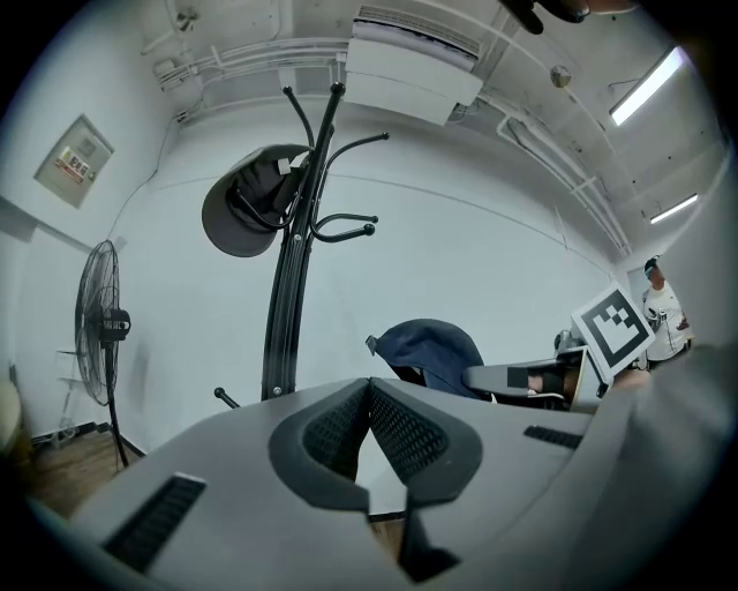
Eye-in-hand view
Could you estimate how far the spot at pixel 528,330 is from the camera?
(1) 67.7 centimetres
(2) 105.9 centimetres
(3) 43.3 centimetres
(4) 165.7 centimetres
(2)
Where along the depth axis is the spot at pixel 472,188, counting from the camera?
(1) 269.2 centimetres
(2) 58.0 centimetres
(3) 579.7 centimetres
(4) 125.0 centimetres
(4)
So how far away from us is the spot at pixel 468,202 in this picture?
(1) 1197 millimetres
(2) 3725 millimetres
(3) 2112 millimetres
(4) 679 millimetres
(1)
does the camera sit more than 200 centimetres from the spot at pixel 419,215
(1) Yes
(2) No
(2)
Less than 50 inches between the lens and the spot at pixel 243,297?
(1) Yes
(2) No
(1)
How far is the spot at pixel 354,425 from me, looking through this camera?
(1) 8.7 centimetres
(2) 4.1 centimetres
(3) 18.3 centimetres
(1)
